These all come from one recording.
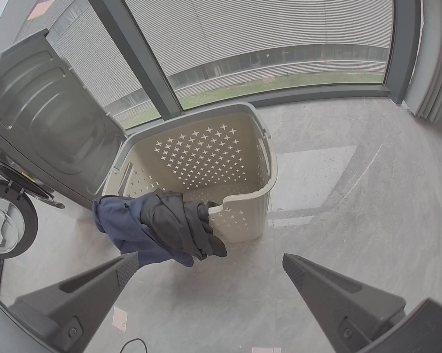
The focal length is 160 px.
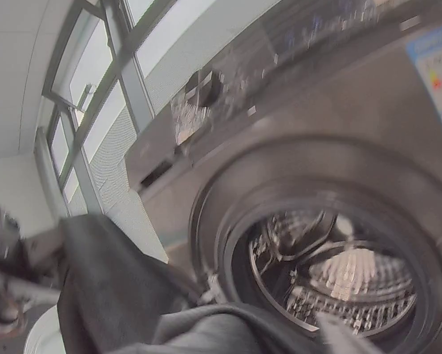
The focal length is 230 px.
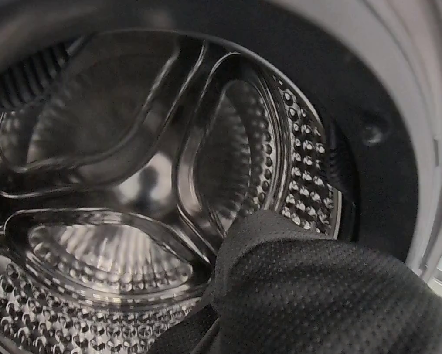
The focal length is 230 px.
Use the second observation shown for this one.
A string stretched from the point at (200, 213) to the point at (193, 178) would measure 6.2 centimetres.
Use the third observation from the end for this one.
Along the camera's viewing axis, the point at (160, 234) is 27.9 centimetres out.
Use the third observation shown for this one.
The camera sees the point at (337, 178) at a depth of 14.0 centimetres.
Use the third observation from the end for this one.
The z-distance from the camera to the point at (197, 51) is 70.0 centimetres.
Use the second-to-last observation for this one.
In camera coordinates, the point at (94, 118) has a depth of 225.2 centimetres.
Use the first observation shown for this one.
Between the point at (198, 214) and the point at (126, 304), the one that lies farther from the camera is the point at (126, 304).
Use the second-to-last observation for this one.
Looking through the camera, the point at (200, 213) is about 38.8 centimetres away.
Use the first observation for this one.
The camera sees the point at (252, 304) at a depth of 39.8 centimetres.
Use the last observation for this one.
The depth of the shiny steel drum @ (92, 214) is 31.4 centimetres.
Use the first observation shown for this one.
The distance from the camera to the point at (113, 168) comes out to 35.9 centimetres.
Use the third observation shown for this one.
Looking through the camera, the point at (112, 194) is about 31.6 centimetres away.
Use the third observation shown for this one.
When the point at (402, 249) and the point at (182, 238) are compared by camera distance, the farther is the point at (182, 238).
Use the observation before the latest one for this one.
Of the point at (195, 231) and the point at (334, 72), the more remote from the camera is the point at (195, 231).
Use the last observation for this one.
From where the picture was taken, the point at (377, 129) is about 8.0 centimetres away.
